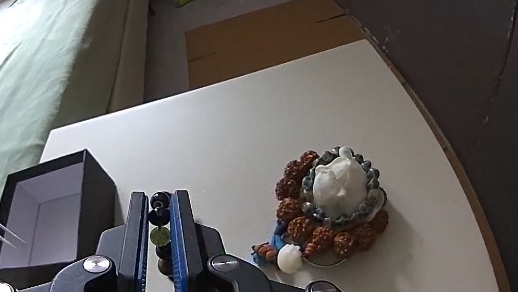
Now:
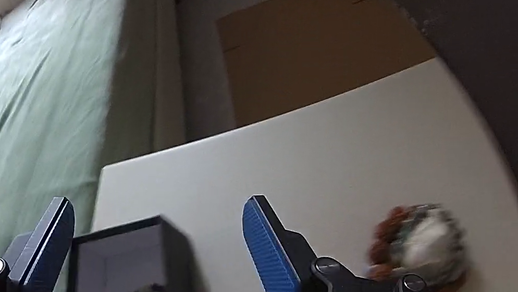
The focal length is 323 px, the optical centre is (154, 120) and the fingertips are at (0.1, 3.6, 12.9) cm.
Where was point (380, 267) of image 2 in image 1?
[288, 200]
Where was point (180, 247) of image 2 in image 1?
[104, 186]
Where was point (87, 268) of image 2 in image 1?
[20, 203]
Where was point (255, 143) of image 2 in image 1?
[188, 108]
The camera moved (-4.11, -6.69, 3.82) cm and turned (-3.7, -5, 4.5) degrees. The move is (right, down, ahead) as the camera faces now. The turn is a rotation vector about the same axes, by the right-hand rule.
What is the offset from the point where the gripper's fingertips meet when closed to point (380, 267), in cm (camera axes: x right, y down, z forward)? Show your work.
Match in image 1: (288, 200)
Lens distortion: too large to triangulate
Estimated depth ~ 16.7 cm
Right of the camera ~ 15.8 cm
Down from the camera ~ 10.3 cm
From the fingertips = (right, down, depth) - fingertips = (15.8, 10.3, 16.7) - (0.1, 3.6, 12.9) = (15.7, 6.7, 3.8) cm
Is that point where the fingertips would close? no
